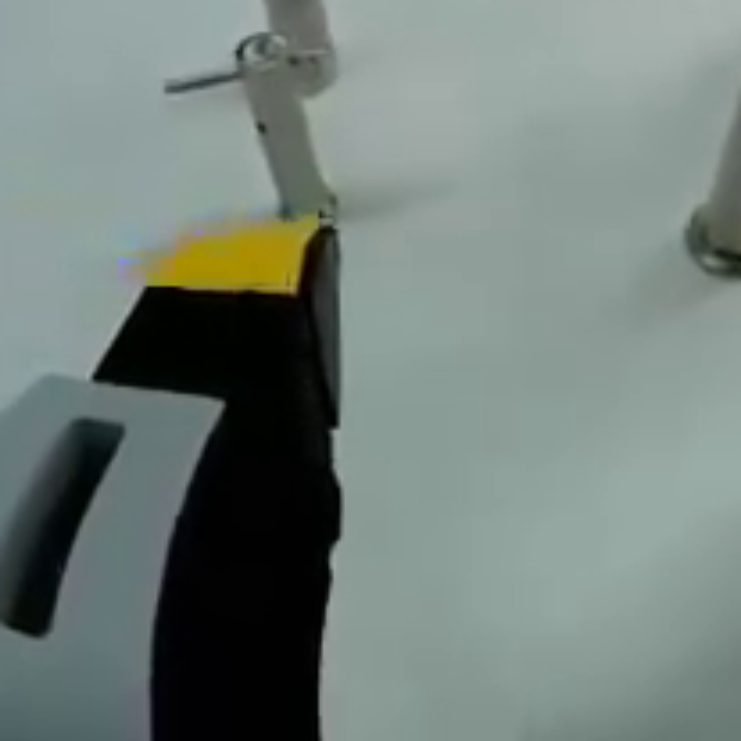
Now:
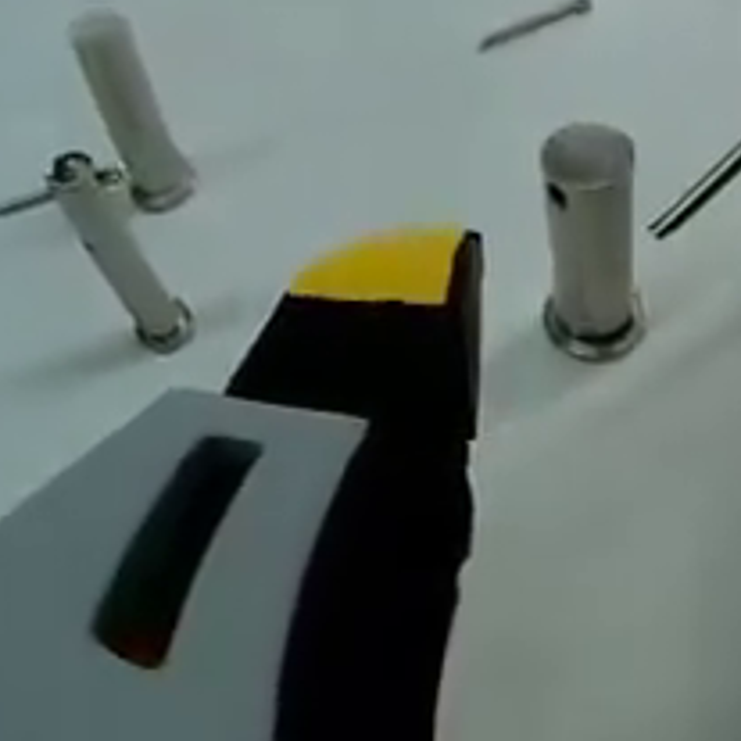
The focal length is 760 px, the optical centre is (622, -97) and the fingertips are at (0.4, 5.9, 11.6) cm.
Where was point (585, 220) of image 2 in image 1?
out of view
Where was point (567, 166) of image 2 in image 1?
out of view
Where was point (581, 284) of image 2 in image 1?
[740, 202]
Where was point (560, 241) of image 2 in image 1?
[734, 159]
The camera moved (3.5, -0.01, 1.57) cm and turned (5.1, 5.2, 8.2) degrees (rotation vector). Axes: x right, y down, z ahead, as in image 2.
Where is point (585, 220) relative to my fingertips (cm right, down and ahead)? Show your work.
Match in image 1: out of view, so can't triangulate
Depth ≈ 14.7 cm
Right of the camera ≈ -0.8 cm
Down from the camera ≈ 6.5 cm
Offset = (right, down, depth) − fingertips = (-0.8, 6.5, 14.7) − (0.4, 5.9, 11.6) = (-1.2, 0.6, 3.1) cm
Is that point where the fingertips would close? no
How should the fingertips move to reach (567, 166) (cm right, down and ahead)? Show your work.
Match in image 1: out of view, so can't triangulate
Depth ≈ 14.7 cm
Right of the camera ≈ -1.1 cm
Down from the camera ≈ 5.3 cm
Offset = (right, down, depth) − fingertips = (-1.1, 5.3, 14.7) − (0.4, 5.9, 11.6) = (-1.5, -0.6, 3.1) cm
Is that point where the fingertips would close? no
